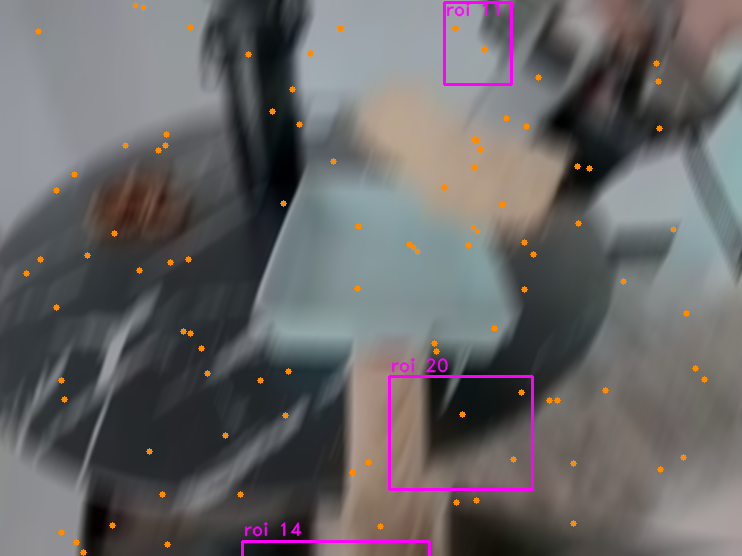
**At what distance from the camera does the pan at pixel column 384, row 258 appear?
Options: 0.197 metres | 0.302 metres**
0.302 metres

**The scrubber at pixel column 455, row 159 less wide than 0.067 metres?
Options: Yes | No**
Yes

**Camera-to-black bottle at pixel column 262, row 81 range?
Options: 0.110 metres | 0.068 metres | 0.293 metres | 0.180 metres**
0.293 metres

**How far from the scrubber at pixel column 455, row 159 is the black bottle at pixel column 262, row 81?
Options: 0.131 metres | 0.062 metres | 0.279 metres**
0.279 metres

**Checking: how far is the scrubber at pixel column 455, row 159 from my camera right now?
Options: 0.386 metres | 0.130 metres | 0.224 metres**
0.130 metres

